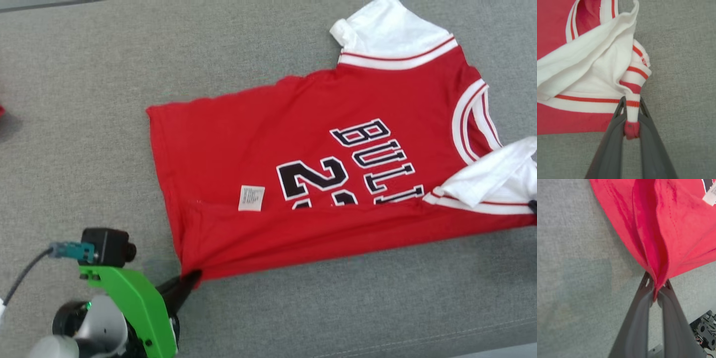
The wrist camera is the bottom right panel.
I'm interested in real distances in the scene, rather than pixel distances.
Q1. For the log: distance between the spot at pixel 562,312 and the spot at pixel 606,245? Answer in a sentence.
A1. The spot at pixel 606,245 lies at a distance from the spot at pixel 562,312 of about 7.1 cm.

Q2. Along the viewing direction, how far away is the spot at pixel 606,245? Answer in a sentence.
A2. In this image, the depth of the spot at pixel 606,245 is roughly 12.2 cm.

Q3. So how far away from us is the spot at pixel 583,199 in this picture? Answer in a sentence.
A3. The spot at pixel 583,199 lies at roughly 11.2 cm from the camera.

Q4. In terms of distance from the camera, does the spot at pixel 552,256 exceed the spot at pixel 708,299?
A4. No

